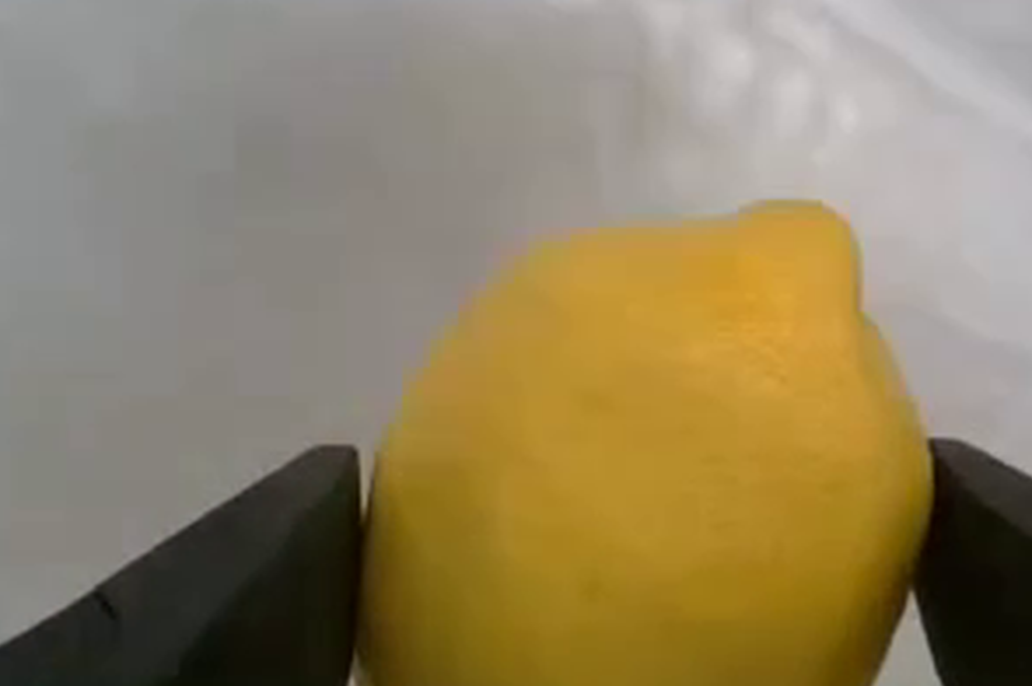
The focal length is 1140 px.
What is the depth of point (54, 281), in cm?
20.3
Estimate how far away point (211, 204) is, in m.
0.204
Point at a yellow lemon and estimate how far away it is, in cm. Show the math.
Pixel: (645, 530)
Endpoints: (369, 516), (918, 549)
Size in the image = √((918 - 369)² + (549 - 516)²) = 550 px
Physical size ≈ 4.6 cm
Distance from the camera = focal length · physical size / size in the image = 1140 · 4.6 / 550 = 9.5 cm
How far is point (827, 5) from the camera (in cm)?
21.0
